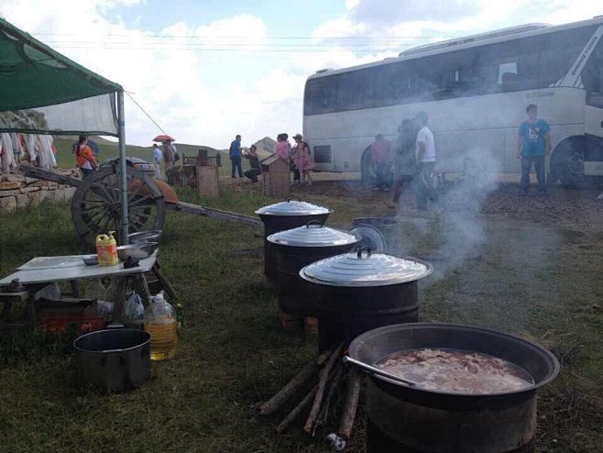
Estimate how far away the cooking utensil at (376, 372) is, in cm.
217.4
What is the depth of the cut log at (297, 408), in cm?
314.1
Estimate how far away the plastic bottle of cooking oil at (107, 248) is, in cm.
452.0
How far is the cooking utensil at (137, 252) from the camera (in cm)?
481.4
